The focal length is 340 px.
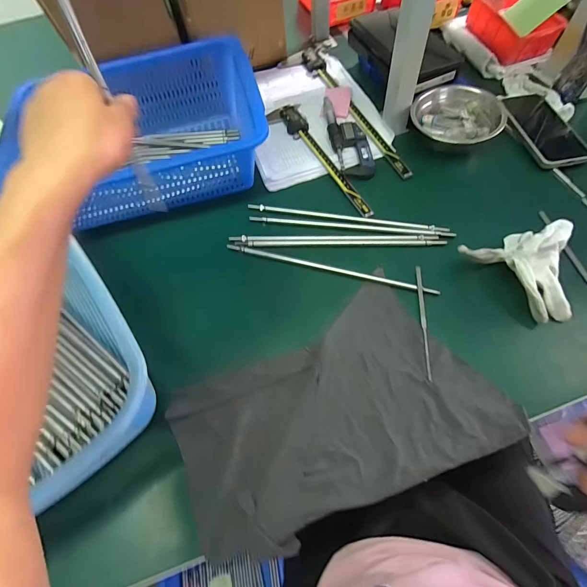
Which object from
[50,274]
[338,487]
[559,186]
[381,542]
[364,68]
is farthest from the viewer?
[364,68]

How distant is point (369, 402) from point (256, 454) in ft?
0.416

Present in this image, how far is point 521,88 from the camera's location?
1.785 feet

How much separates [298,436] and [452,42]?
2.373 feet

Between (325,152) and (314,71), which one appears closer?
(325,152)

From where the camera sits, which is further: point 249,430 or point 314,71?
point 314,71

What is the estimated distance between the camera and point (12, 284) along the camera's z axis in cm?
18.4

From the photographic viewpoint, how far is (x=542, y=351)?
38.9 cm

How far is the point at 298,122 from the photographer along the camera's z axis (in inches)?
21.60

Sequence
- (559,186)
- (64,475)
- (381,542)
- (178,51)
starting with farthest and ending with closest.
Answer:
(178,51)
(559,186)
(381,542)
(64,475)

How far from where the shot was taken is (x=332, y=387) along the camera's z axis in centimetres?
36.2

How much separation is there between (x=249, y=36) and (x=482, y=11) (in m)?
0.402

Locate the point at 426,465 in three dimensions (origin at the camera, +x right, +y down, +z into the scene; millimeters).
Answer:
(127, 164, 320)

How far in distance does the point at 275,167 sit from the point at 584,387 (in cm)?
48.0

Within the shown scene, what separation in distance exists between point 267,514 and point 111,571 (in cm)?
18.5

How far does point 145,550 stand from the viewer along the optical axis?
377 millimetres

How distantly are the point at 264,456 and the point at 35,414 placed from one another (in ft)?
0.681

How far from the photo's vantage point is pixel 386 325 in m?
0.390

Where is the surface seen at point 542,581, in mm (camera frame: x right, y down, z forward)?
(253, 292, 342)

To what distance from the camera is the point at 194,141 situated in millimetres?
538

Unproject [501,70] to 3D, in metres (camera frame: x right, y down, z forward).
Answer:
(0.346, -0.370, 0.559)

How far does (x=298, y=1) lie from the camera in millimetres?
738

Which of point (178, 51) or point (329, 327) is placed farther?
point (178, 51)
